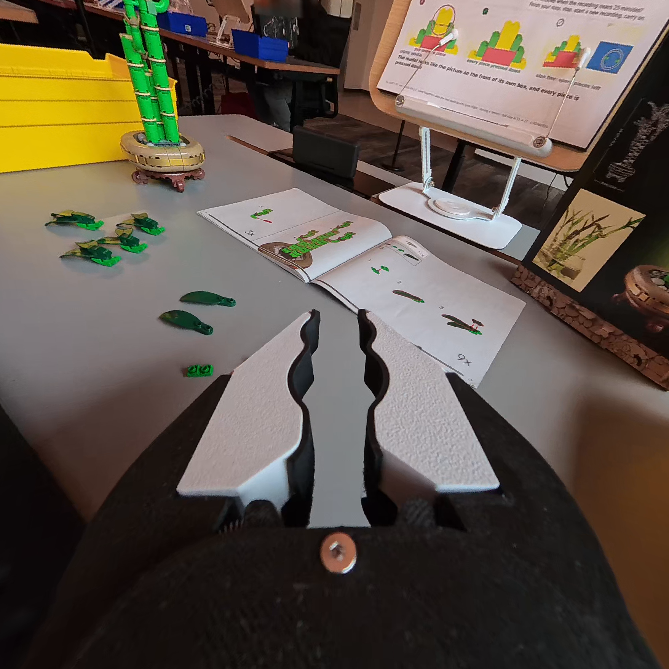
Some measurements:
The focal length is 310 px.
[request] How far would I have to move to get from the spot at pixel (469, 628) to the spot at pixel (29, 35) in a straight line? In cm, please.
[reply] about 606.7cm
[request] Estimate how far from the lens the spot at pixel (7, 558) is. In cm, please.
[reply] about 12.7cm
[request] Can you estimate how far the spot at pixel (37, 451) is from the spot at pixel (630, 336)? In cm, please.
[reply] about 47.7cm
